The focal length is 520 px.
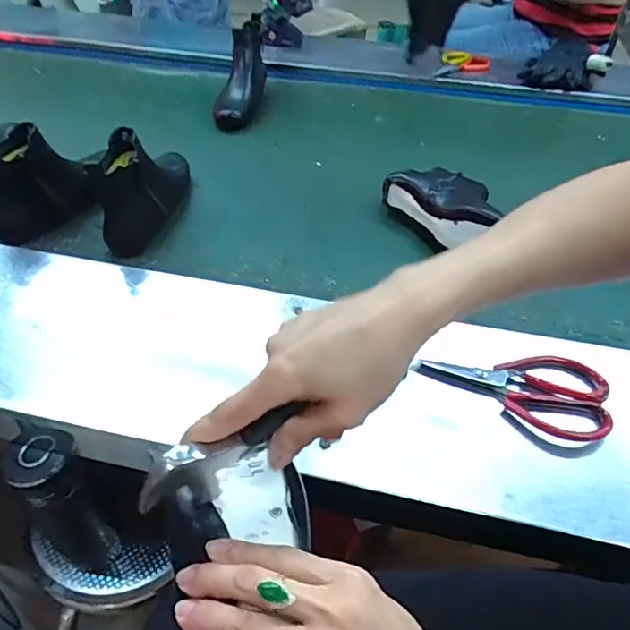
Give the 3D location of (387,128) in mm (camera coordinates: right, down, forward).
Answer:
(154, -393, 1088)

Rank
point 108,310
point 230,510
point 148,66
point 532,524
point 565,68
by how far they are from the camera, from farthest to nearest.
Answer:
point 148,66 > point 565,68 > point 108,310 > point 532,524 > point 230,510

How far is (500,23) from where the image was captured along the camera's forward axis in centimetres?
137.5

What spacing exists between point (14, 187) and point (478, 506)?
2.230 feet

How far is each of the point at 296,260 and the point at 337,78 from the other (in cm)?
63.1

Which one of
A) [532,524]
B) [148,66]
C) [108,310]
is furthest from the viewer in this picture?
[148,66]

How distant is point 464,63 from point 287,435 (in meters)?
1.163

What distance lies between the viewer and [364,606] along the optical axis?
0.242 m

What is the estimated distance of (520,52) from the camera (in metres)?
1.280

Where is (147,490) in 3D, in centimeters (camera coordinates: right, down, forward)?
(-9.8, 10.3, 30.1)

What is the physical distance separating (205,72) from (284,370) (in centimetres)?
114.1

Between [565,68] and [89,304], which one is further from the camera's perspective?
[565,68]

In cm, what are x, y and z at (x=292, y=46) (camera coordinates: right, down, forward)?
(-5.6, -65.4, 126.0)

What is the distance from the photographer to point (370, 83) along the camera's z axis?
3.795ft

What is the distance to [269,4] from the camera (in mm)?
1255

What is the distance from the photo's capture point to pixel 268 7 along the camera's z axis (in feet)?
4.119

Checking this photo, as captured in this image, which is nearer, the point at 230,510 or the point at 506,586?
the point at 230,510

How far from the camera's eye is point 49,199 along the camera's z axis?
731 millimetres

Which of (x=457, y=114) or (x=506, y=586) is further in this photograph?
(x=457, y=114)

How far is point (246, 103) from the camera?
3.365ft

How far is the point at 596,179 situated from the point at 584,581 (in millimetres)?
329

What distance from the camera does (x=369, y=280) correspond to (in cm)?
73.6

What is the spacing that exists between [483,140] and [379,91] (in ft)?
0.826
